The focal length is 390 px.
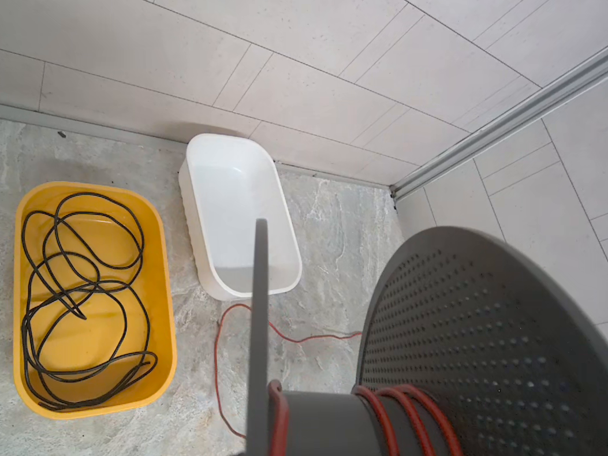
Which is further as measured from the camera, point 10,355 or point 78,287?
point 78,287

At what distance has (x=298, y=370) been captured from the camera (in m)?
0.60

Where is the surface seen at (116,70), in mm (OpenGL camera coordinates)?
(-254, 197, -499)

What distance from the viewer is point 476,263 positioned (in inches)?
4.55

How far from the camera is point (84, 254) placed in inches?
17.93

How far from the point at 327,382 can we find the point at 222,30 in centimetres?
51.1

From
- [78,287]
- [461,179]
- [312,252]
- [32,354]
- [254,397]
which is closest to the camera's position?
[254,397]

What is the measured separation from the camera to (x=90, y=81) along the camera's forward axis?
500mm

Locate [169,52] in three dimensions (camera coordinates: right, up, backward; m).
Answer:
(-0.181, 0.216, -0.502)

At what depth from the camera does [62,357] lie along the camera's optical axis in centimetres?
39.6

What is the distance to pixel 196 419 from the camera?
1.548ft

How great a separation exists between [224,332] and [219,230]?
0.15m

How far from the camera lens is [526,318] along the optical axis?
97 millimetres

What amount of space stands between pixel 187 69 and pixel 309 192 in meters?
0.34

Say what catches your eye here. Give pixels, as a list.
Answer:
- black cable [99,368]

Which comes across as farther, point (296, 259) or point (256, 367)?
point (296, 259)

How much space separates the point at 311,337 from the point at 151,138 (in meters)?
0.40

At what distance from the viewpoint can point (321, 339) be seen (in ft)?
2.17
